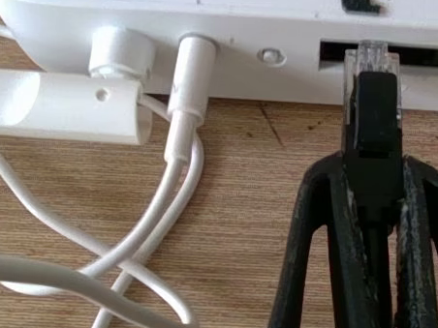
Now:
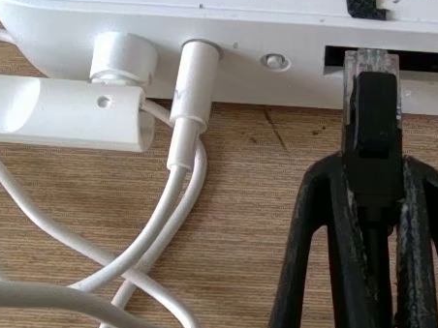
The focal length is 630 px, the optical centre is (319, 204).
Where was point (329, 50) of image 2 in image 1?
[325, 46]
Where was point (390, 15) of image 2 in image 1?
[383, 11]
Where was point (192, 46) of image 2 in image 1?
[189, 41]
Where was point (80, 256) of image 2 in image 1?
[78, 248]
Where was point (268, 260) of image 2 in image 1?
[265, 253]
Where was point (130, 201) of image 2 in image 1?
[127, 195]
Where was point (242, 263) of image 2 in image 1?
[239, 256]
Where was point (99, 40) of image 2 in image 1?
[98, 34]
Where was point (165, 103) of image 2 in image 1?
[162, 97]
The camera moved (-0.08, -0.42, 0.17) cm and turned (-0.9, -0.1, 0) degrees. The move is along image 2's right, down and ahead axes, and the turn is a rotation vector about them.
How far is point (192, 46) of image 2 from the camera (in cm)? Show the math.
Match in image 1: (189, 41)
Lens distortion: small
Corrected for the turn = (189, 41) rotated by (0.9, 0.1, 0) degrees = (190, 30)
Shift in y = 30 - 46 = -16 px
Pixels from centre = 30 - 204 = -174 px
Depth = (focal length × move down - pixels from centre × move ahead) / shift = (630 × (-0.42) - (-174) × 0.17) / (-16) = (-264.6 - (-29.58)) / (-16) = -235.02 / (-16) = 14.7 cm
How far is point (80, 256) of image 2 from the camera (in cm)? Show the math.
Match in image 1: (78, 248)
Lens distortion: small
Corrected for the turn = (78, 248) rotated by (0.9, 0.1, 0) degrees = (79, 238)
Shift in y = 238 - 256 = -18 px
Pixels from centre = 238 - 204 = 34 px
Depth = (focal length × move down - pixels from centre × move ahead) / shift = (630 × (-0.42) - 34 × 0.17) / (-18) = (-264.6 - 5.78) / (-18) = -270.38 / (-18) = 15.0 cm
